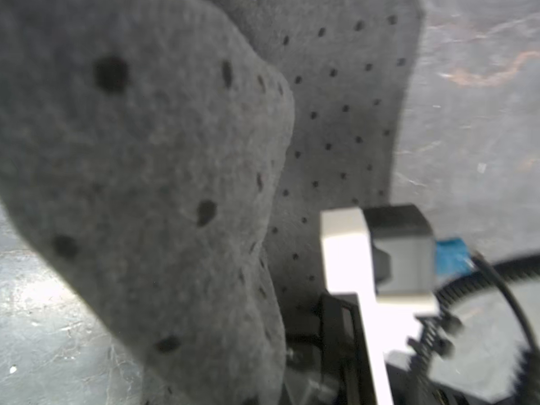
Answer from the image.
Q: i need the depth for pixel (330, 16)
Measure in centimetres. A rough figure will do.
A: Approx. 17 centimetres
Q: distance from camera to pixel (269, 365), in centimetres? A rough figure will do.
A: Approx. 8 centimetres
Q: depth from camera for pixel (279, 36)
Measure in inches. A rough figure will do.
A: Approx. 6 inches
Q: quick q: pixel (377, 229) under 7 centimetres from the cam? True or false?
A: False
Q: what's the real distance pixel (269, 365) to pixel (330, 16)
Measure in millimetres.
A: Approx. 170 millimetres
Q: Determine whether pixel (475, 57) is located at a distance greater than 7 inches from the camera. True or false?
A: True
